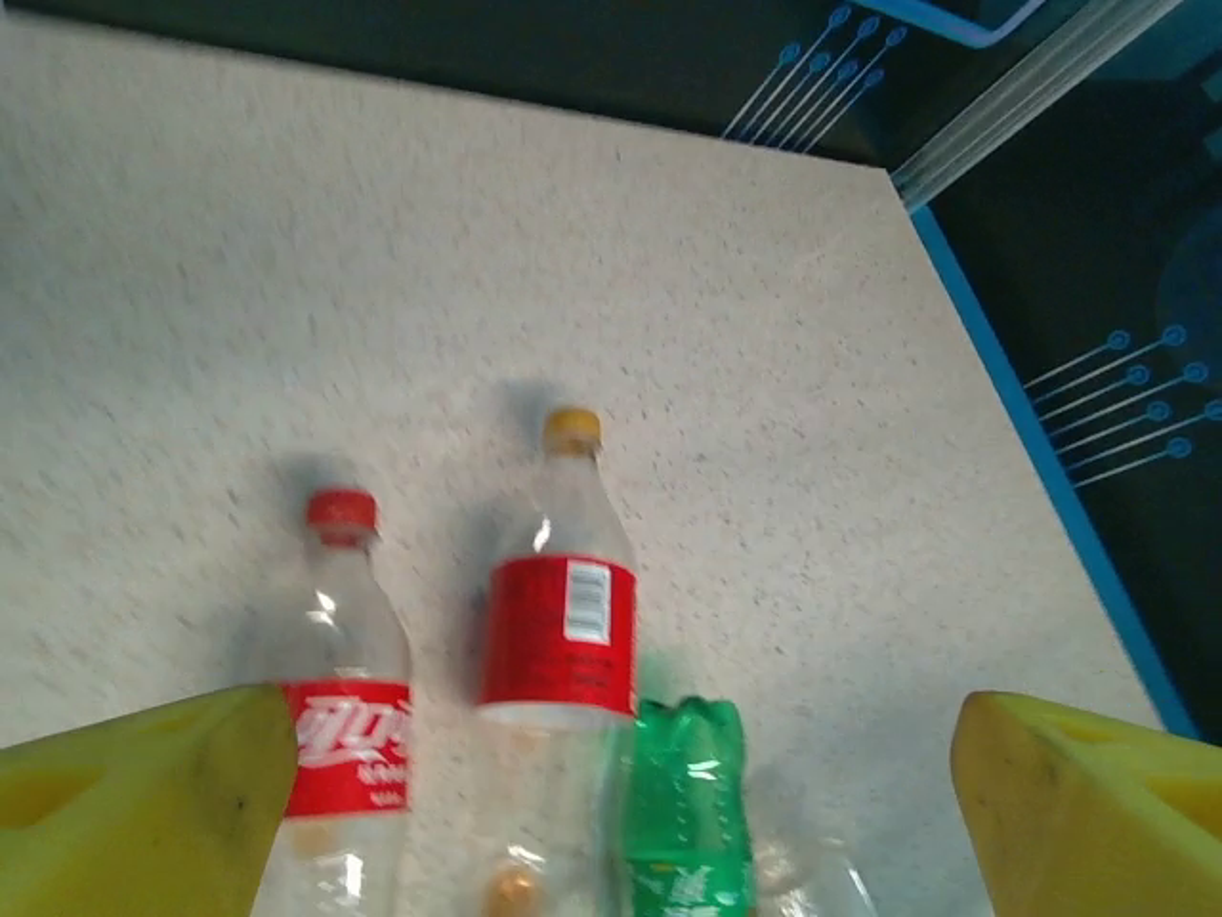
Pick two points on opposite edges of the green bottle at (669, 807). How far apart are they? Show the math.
True span ≈ 5.3 cm
Endpoints: (625, 807), (743, 807)
Span in the image = 743 - 625 = 118 px
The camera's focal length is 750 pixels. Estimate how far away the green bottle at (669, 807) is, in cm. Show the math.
Depth = focal length × true span / span in the image = 750 × 5.3 / 118 = 33.7 cm
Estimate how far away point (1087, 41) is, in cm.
65.7
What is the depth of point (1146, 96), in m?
0.644
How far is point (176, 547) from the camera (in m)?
0.311
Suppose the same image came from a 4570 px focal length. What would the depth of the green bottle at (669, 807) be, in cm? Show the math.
Depth = focal length × true span / span in the image = 4570 × 5.3 / 118 = 205.3 cm
